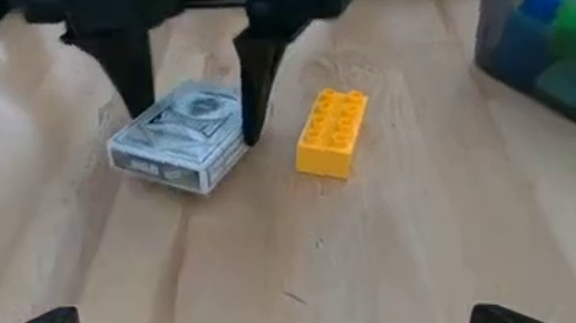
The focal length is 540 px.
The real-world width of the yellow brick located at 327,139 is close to 3.1 cm.
